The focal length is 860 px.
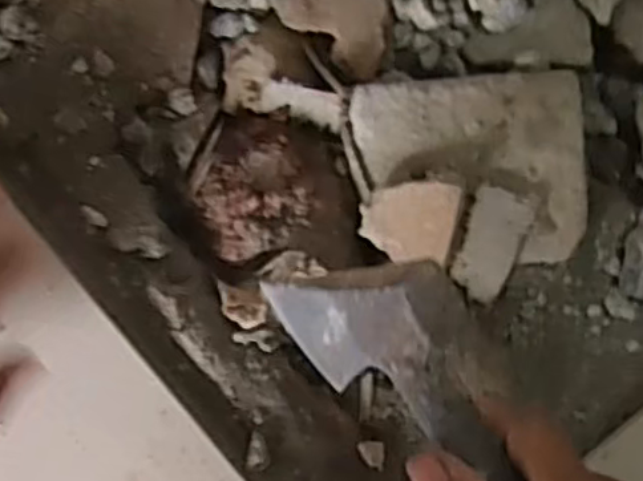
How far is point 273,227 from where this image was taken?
1.368 ft

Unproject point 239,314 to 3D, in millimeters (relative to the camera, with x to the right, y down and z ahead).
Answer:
(-38, 34, 404)

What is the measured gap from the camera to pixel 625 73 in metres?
0.461

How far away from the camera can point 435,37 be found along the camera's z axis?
444mm

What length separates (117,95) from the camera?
41.1 centimetres

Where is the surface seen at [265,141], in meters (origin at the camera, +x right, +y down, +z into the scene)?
(-0.028, -0.049, 0.421)

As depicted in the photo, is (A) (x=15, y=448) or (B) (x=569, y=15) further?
(B) (x=569, y=15)

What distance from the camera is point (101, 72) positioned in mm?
406

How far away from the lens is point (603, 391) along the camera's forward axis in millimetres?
445

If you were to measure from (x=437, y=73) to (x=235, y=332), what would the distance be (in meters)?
0.168

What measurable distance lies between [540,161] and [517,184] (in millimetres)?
16

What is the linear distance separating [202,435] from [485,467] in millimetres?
145

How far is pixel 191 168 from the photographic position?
420mm

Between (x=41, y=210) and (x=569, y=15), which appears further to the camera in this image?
(x=569, y=15)

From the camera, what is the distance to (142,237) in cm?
40.3

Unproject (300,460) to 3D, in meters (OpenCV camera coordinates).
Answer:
(-0.010, 0.106, 0.420)

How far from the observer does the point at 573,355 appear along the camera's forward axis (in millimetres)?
454

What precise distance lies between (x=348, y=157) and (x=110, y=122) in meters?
0.118

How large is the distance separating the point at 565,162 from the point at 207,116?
0.181 meters

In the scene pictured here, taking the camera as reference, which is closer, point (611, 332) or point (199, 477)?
point (199, 477)

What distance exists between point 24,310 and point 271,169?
130mm
